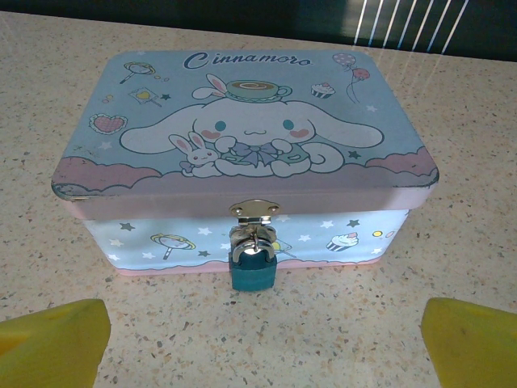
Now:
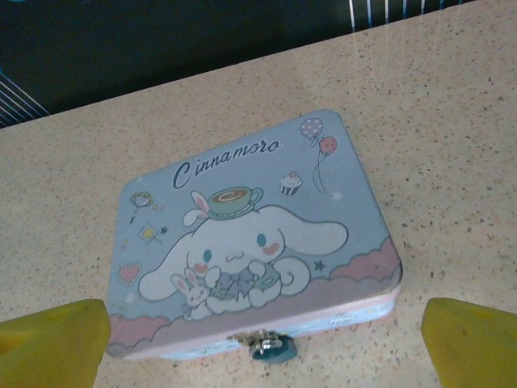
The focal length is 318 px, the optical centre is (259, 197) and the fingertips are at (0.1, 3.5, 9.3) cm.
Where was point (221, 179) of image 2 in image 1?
[244, 72]
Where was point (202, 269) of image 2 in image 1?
[212, 136]
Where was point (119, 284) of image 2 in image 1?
[92, 131]
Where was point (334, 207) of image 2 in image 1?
[368, 115]
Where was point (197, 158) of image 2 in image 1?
[216, 52]
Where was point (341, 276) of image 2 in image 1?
[377, 166]
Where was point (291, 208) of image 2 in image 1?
[323, 107]
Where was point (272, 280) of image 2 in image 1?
[300, 158]
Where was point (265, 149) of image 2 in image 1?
[295, 62]
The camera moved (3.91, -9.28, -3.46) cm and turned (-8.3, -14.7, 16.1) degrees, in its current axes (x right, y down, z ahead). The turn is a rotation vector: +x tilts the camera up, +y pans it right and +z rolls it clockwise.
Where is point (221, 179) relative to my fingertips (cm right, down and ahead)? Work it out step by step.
In image 1: (244, 72)
Lens distortion: small
Without the rotation = (244, 72) rotated by (8.3, 14.7, -16.1) degrees = (283, 13)
Parallax in y = 13 - 179 = -166 px
Pixels from centre = 13 - 197 = -184 px
Depth = (focal length · move down - pixels from centre · move ahead) / parallax = (318 · (-9.28) - (-184) · (-3.46)) / (-166) = (-2951.04 - 636.64) / (-166) = -3587.68 / (-166) = 21.6 cm
Right of the camera = (x - centre x) · depth / focal length = (221 - 259) · 21.6 / 318 = -2.6 cm
Down from the camera = (y - centre y) · depth / focal length = (179 - 197) · 21.6 / 318 = -1.2 cm
Offset = (right, down, depth) - fingertips = (-2.6, -1.2, 21.6) - (0.1, 3.5, 9.3) = (-2.7, -4.7, 12.3) cm
Would closing now pinch that exact spot? no
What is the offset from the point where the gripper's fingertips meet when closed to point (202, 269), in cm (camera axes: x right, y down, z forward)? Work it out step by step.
In image 1: (212, 136)
Lens distortion: small
Without the rotation = (212, 136) rotated by (8.3, 14.7, -16.1) degrees = (271, 92)
Parallax in y = 92 - 269 = -177 px
Pixels from centre = 92 - 197 = -105 px
Depth = (focal length · move down - pixels from centre · move ahead) / parallax = (318 · (-9.28) - (-105) · (-3.46)) / (-177) = (-2951.04 - 363.3) / (-177) = -3314.34 / (-177) = 18.7 cm
Right of the camera = (x - centre x) · depth / focal length = (202 - 259) · 18.7 / 318 = -3.4 cm
Down from the camera = (y - centre y) · depth / focal length = (269 - 197) · 18.7 / 318 = 4.2 cm
Offset = (right, down, depth) - fingertips = (-3.4, 4.2, 18.7) - (0.1, 3.5, 9.3) = (-3.5, 0.7, 9.4) cm
Would closing now pinch that exact spot? no
